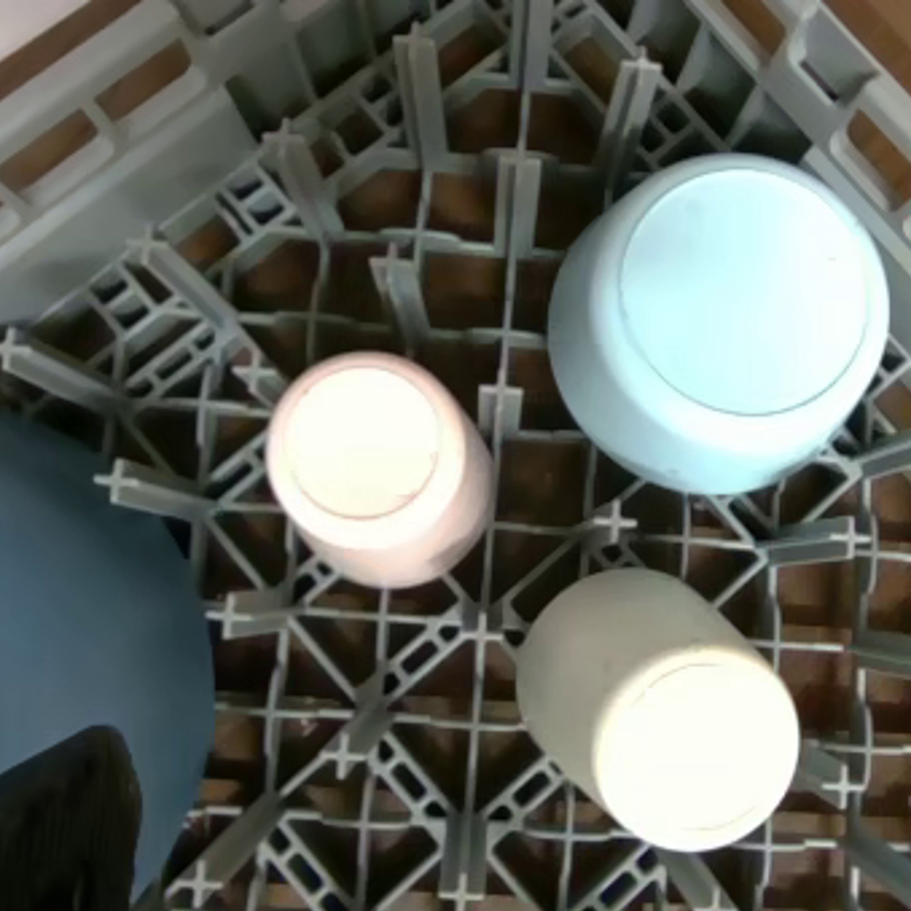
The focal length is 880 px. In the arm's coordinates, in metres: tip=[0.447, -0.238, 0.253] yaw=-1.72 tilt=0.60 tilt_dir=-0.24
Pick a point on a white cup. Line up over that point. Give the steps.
White cup: pixel (651, 697)
Where the gripper would land: (513, 679)
Offset right in the picture ≈ 0.034 m
Offset up in the picture ≈ 0.001 m
Picture right, in the arm's axes = (cos(yaw), sin(yaw)) = (cos(-1.72), sin(-1.72)) = (-0.149, -0.989)
Picture up, in the arm's axes = (-sin(yaw), cos(yaw)) = (0.989, -0.149)
Move = offset right × picture right + offset up × picture up = 0.034 × (-0.149, -0.989) + 0.001 × (0.989, -0.149) = (-0.004, -0.034) m
Target = tip + move = (0.447, -0.238) + (-0.004, -0.034) = (0.443, -0.272) m
Length of the move = √((-0.004)² + (-0.034)²) = 0.034 m
Lined up already (within 0.02 m)? 0.034 ≥ 0.02, so no
